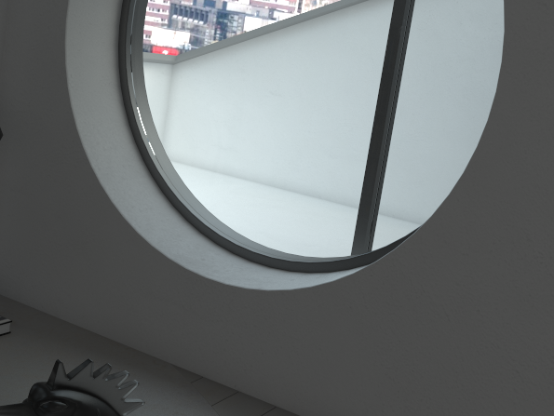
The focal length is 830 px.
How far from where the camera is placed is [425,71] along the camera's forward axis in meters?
38.6

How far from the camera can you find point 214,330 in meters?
2.52

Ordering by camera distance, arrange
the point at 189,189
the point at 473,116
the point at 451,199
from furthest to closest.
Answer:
the point at 473,116, the point at 189,189, the point at 451,199

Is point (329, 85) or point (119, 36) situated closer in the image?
point (119, 36)

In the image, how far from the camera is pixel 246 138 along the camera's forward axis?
75.0 ft

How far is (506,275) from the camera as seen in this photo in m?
2.05

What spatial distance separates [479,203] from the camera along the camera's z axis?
6.80ft

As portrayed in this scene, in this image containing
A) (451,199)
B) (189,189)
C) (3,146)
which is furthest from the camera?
(189,189)

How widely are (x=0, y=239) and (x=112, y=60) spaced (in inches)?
29.4

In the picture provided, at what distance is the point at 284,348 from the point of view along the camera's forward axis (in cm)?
240

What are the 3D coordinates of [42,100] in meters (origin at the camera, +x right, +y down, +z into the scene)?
(-0.80, -0.37, 2.80)

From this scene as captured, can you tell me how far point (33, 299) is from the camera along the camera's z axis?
2900mm

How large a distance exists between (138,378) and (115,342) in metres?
0.27

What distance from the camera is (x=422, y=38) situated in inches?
1514

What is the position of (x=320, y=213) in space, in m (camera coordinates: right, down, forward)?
(1.18, 0.14, 22.23)

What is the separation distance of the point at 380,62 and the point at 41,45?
20.1 metres

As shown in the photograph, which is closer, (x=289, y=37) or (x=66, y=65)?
(x=66, y=65)

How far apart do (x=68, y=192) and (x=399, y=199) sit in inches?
1458

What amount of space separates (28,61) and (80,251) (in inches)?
26.7

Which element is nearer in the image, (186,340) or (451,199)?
(451,199)

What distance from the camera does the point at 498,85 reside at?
2.02 metres

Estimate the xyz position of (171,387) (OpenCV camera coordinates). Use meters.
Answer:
(-0.31, 0.52, 2.45)

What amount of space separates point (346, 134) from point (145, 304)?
20200 millimetres
